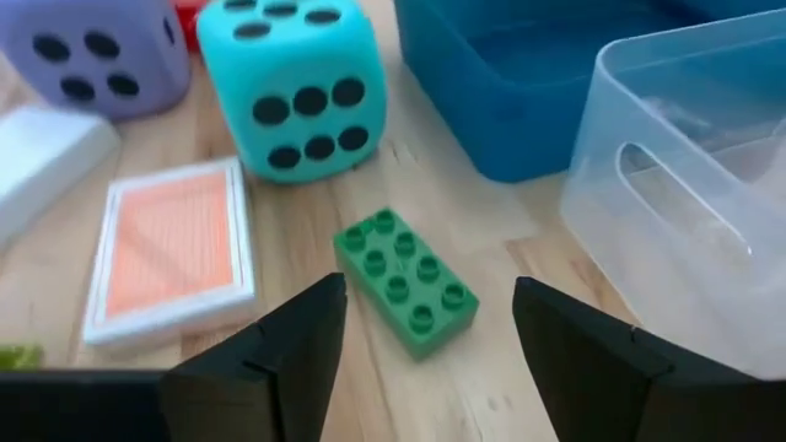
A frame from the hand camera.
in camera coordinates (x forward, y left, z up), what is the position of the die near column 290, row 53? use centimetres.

(17.5, 4.6, 7.3)

